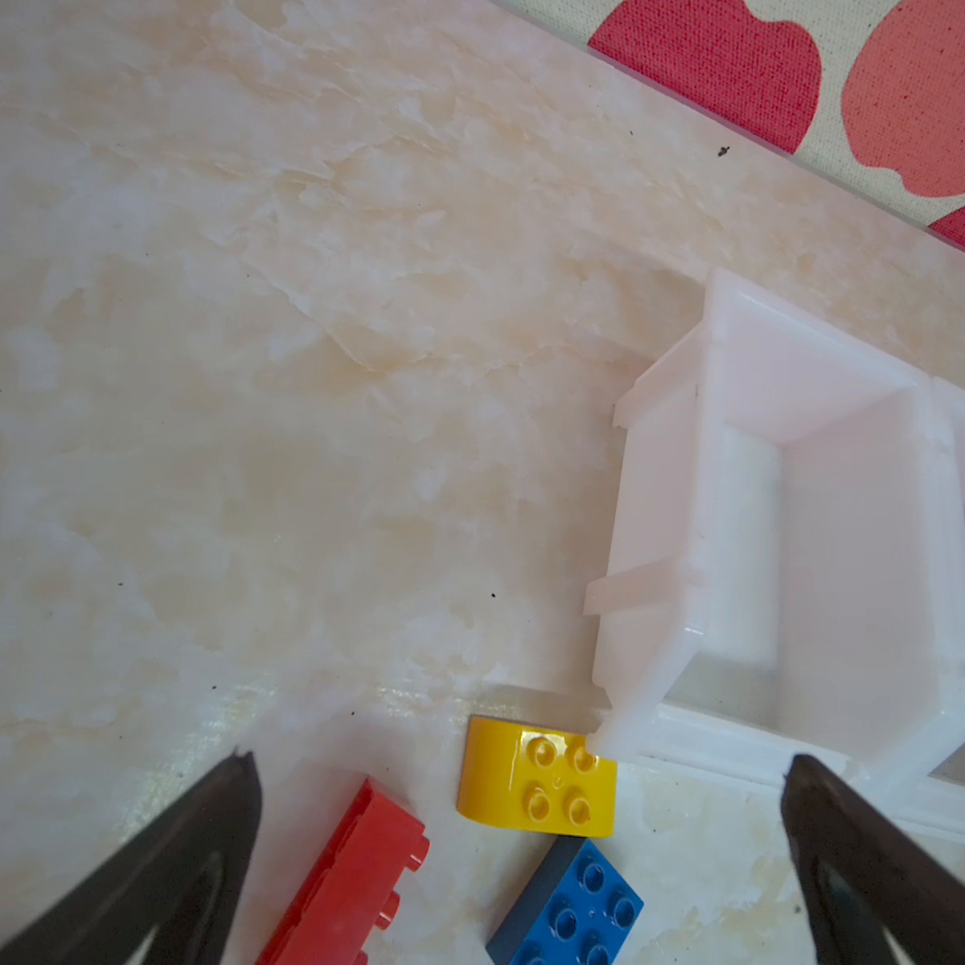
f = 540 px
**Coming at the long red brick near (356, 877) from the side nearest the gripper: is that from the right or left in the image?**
right

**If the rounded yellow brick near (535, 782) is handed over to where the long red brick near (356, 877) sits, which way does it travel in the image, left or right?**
left

